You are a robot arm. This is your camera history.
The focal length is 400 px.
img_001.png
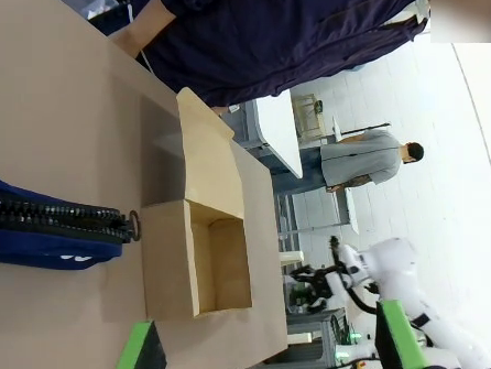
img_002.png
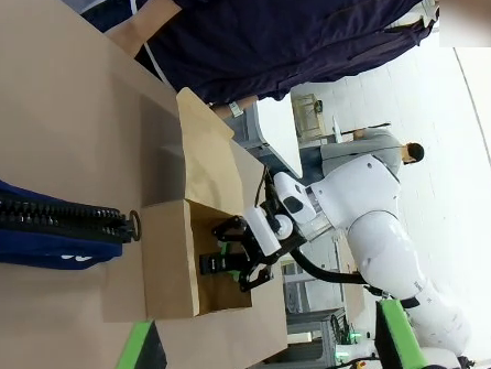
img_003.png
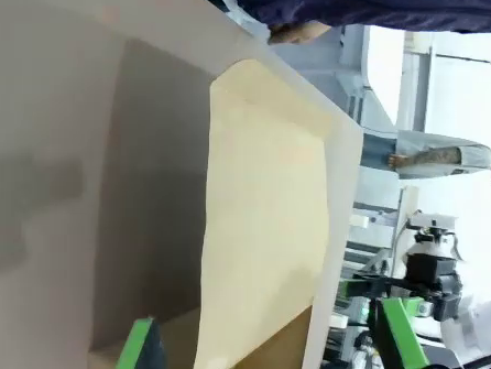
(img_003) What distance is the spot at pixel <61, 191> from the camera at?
217 mm

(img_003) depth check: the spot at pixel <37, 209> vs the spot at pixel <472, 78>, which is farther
the spot at pixel <472, 78>

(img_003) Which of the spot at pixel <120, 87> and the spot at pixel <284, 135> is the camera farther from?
the spot at pixel <284, 135>

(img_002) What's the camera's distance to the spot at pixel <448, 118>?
4128 mm

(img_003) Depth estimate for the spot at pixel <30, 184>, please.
197 mm

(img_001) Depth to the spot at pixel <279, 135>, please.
1538 mm

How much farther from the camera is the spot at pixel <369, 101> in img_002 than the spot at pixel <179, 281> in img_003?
4244 mm

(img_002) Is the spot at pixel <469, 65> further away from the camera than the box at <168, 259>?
yes

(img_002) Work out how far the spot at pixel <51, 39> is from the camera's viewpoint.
487 mm

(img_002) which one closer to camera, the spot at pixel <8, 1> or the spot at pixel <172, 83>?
the spot at pixel <8, 1>

